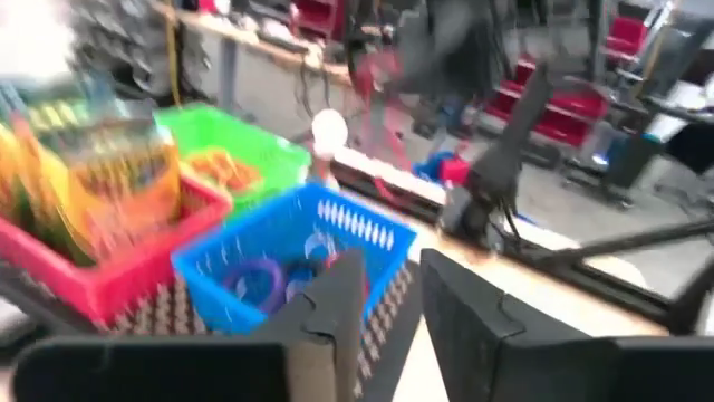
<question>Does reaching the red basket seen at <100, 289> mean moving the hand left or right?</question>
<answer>I'm going with left.</answer>
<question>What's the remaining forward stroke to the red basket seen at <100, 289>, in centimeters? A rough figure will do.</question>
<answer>About 7cm, forward only.</answer>
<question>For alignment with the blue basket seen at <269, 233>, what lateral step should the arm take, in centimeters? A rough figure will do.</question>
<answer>Around 8cm to the left.</answer>
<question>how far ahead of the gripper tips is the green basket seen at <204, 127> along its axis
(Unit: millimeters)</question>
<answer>Roughly 314mm ahead of the tips.</answer>
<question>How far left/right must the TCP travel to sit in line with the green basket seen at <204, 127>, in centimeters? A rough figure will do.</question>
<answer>That's 19cm to the left.</answer>
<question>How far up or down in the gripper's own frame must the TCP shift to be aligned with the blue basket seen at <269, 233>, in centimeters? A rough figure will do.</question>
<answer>The gripper should go 7cm down.</answer>
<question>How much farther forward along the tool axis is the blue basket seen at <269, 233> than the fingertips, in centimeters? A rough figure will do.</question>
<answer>17cm ahead.</answer>
